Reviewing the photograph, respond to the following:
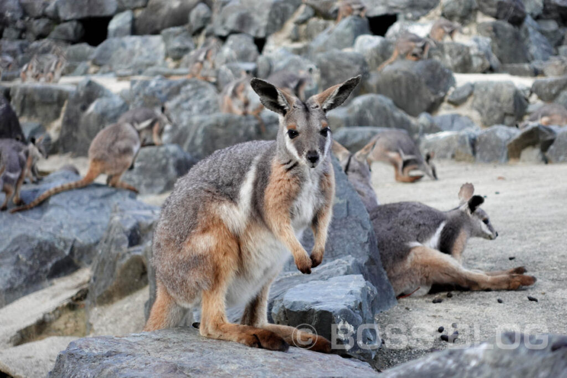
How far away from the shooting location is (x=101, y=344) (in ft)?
9.98

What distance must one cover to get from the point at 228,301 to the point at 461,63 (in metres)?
18.6

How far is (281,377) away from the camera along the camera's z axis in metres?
2.68

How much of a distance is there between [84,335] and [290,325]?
4.45m

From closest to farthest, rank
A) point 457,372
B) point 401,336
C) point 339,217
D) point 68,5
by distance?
point 457,372
point 401,336
point 339,217
point 68,5

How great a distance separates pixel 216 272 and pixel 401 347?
1439 millimetres

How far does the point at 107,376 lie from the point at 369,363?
1.65m

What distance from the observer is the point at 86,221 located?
348 inches

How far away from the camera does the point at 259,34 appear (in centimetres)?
2495

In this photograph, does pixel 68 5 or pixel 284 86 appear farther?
pixel 68 5

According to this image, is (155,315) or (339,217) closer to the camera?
(155,315)

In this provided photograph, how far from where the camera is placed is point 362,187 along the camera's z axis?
7.70m

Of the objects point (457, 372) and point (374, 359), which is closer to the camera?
point (457, 372)

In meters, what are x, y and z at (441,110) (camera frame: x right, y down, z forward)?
(4.67, -2.33, 17.53)

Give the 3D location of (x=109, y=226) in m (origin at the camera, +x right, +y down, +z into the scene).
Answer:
(-2.29, 0.49, 7.77)

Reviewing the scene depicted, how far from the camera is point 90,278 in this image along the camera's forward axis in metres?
8.16

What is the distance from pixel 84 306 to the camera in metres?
7.69

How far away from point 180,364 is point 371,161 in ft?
28.9

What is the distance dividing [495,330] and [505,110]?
44.8 ft

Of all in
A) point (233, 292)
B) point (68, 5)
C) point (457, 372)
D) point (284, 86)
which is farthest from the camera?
point (68, 5)

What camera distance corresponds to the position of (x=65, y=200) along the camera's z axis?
9.13 metres

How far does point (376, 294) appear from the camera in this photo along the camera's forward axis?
13.9ft

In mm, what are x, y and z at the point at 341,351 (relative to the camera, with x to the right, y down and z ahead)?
(354, 984, 3584)
